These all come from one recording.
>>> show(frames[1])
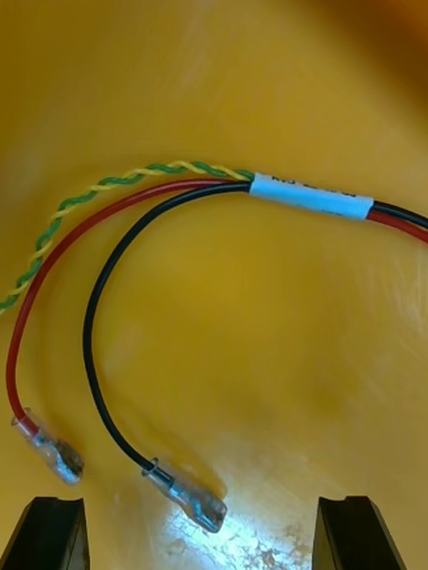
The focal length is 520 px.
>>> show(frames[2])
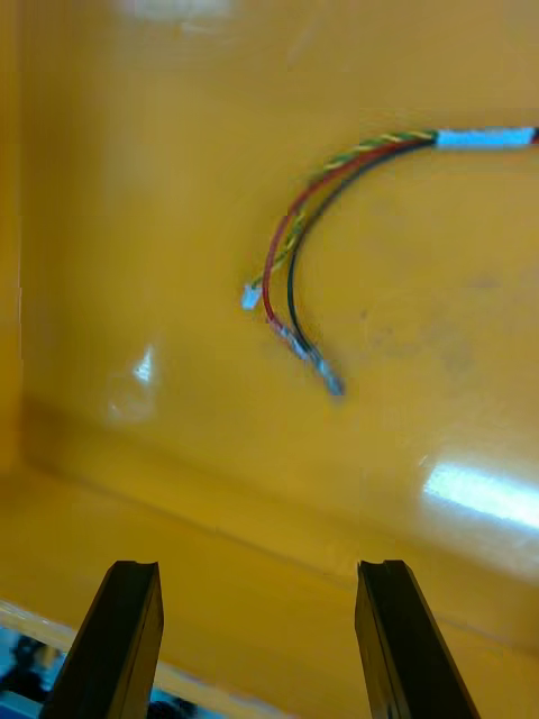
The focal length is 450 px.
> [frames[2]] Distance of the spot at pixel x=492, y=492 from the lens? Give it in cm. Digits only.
17.7
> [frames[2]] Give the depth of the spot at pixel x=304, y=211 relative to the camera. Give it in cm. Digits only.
14.3
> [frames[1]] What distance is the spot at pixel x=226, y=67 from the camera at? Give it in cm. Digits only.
9.8
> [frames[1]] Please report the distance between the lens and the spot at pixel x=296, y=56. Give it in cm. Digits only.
9.7
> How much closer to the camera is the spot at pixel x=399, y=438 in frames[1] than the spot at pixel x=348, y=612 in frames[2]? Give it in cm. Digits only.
8.5
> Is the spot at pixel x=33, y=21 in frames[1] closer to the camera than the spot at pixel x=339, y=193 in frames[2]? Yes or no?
Yes.
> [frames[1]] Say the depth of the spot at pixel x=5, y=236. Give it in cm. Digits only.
10.9
